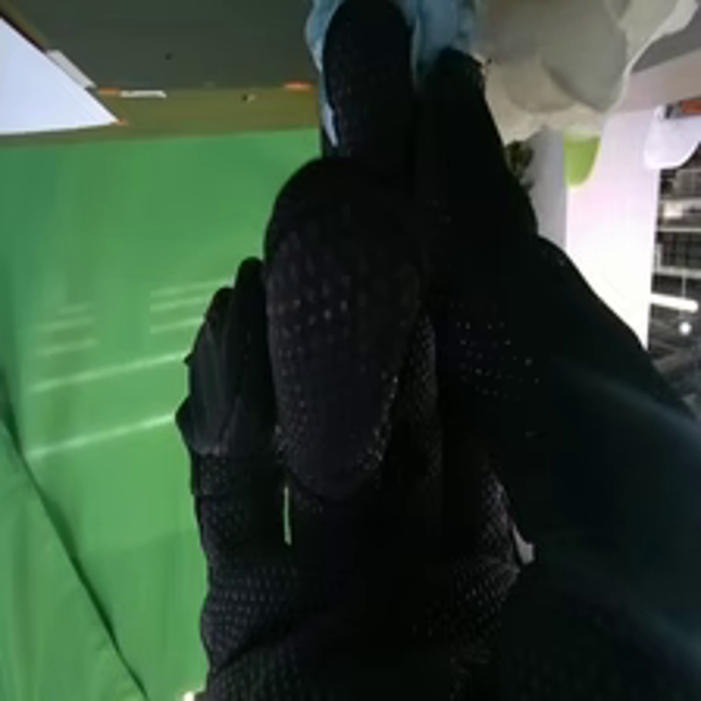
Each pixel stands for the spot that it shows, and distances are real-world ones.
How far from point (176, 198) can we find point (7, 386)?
557 mm

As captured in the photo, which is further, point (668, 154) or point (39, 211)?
point (668, 154)

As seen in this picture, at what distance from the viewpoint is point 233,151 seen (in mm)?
1119

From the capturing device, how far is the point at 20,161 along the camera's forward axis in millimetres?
963

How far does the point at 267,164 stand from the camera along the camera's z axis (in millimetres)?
1156

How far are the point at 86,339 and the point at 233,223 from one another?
1.562 feet

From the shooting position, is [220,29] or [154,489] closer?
[220,29]

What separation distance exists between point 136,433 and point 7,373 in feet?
1.097

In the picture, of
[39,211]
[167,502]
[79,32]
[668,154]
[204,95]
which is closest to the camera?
[79,32]

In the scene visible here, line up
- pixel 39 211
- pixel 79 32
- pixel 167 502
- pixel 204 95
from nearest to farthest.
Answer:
pixel 79 32 → pixel 204 95 → pixel 39 211 → pixel 167 502

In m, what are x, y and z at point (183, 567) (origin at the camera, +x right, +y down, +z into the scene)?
(-0.613, 0.443, 1.261)

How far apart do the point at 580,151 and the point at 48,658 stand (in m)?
3.203

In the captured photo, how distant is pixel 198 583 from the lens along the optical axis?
1293 mm

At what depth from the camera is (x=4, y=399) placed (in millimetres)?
1009

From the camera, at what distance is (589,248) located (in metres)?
2.575

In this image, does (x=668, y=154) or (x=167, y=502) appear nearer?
(x=167, y=502)

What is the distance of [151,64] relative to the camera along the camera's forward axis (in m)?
0.179

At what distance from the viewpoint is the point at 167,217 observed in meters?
1.085

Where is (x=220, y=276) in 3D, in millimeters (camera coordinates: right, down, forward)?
(-435, -131, 1154)

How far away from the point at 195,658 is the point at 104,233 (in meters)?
0.914

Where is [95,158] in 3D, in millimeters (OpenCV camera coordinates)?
(-747, -310, 1013)

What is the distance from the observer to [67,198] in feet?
3.290

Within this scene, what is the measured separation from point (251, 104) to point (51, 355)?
1.122m
